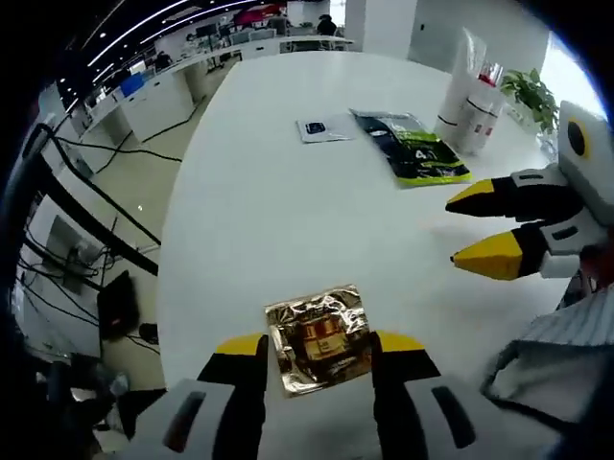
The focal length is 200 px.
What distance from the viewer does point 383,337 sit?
0.327 feet

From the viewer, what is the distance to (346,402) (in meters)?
0.10

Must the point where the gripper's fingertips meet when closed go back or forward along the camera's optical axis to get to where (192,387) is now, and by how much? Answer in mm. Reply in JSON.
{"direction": "back", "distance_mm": 73}

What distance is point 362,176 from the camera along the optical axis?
246 mm

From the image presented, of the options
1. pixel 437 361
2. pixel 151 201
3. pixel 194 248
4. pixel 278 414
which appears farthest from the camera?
pixel 151 201

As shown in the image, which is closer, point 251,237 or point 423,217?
point 251,237

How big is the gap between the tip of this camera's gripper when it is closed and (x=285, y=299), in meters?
0.03

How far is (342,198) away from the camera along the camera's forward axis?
21.2 cm

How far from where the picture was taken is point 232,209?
182mm

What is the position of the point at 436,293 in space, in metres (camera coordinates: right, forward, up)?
(0.107, 0.154, -0.046)

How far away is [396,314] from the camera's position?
139 mm

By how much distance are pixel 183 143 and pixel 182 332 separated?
2.38m

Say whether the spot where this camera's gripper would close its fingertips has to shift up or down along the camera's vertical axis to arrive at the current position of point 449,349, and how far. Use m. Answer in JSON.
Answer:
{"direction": "down", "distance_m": 0.037}

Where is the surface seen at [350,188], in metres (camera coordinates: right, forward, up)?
(0.040, 0.226, 0.062)

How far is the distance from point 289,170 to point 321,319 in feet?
0.58

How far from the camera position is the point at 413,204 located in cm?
22.7

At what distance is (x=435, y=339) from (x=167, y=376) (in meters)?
0.20

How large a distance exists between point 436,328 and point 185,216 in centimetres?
24.9

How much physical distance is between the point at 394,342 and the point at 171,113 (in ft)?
9.40

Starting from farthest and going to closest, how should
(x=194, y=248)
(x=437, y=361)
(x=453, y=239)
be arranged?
(x=453, y=239) → (x=194, y=248) → (x=437, y=361)

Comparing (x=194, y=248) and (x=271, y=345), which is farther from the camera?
(x=194, y=248)

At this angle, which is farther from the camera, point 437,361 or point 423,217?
point 423,217

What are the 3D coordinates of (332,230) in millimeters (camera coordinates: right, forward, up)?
(15, 182, 10)

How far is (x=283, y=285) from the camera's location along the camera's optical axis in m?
0.14

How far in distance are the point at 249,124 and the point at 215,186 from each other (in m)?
0.20

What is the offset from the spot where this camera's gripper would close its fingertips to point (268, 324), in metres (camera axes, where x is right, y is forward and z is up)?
(-0.029, 0.000, -0.004)

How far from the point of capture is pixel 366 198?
0.719 ft
